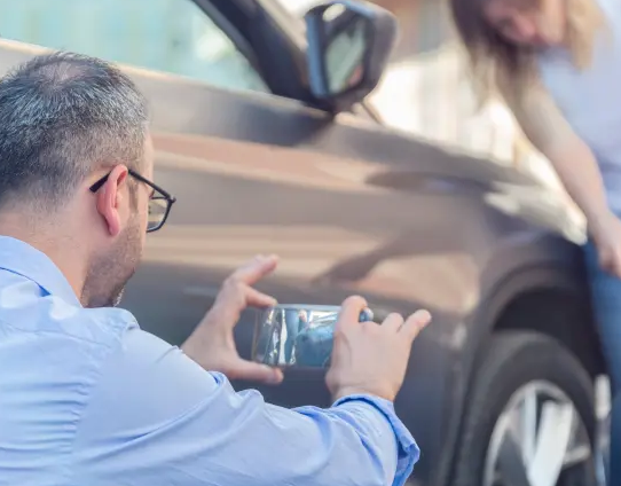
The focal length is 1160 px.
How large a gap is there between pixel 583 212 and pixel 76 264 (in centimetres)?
195

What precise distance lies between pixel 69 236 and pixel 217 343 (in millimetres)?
705

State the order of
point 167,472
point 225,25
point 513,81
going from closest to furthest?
1. point 167,472
2. point 225,25
3. point 513,81

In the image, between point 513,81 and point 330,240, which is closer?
point 330,240

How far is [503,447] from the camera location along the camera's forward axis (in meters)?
2.87

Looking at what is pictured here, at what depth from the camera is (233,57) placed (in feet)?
9.01

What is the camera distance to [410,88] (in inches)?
753

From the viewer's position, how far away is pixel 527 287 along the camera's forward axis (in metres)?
3.00

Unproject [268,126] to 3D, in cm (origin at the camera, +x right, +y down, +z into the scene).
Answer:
(-9, -25, 249)

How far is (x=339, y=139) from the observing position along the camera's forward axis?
104 inches

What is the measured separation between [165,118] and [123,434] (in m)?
1.06

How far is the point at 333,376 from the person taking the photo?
1.60 meters

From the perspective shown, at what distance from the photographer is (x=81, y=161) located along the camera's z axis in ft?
4.57

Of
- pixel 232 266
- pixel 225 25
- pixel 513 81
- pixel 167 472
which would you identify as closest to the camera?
pixel 167 472

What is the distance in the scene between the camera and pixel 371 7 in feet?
8.30

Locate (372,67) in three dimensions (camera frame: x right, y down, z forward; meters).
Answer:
(0.14, -0.39, 2.59)

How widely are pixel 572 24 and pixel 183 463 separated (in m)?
2.15

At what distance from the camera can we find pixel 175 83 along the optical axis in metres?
2.34

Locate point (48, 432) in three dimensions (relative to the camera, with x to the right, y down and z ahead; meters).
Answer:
(-0.29, 0.21, 1.27)

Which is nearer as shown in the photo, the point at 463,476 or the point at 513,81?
the point at 463,476

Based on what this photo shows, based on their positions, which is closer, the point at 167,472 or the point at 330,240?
the point at 167,472

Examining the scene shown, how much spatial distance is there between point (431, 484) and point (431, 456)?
0.06 m

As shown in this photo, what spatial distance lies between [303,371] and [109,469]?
3.27 ft
